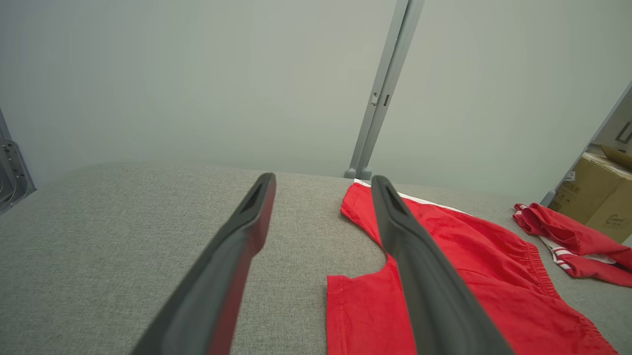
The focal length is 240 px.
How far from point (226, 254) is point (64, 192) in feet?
1.154

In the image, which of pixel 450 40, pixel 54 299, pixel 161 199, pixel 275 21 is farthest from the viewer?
pixel 450 40

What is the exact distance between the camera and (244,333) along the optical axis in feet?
0.630

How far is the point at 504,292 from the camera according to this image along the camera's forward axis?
0.251 meters

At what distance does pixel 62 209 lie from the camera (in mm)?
256

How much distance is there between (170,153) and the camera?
593 mm

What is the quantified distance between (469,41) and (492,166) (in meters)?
0.442

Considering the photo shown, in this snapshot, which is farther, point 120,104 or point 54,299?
point 120,104

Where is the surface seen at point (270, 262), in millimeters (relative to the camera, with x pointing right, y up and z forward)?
(-47, -97, 253)

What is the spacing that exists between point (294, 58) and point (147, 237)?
454 mm

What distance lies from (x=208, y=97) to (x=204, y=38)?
12.3 centimetres

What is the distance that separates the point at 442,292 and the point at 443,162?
0.825 meters

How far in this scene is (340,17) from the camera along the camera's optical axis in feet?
1.694

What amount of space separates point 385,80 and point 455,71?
22.2cm

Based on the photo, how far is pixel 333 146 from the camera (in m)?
0.673

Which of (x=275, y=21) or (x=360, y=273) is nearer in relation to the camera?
(x=360, y=273)

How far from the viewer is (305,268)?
0.254 metres

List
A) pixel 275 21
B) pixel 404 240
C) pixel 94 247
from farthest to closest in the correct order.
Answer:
pixel 275 21, pixel 94 247, pixel 404 240

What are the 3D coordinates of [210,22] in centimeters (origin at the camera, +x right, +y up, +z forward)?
(-21.0, 29.7, 47.4)

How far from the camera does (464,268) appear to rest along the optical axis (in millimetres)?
292

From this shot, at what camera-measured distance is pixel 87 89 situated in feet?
1.552

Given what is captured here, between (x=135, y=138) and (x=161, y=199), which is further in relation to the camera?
(x=135, y=138)

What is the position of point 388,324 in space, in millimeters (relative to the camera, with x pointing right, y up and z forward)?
(65, -139, 214)
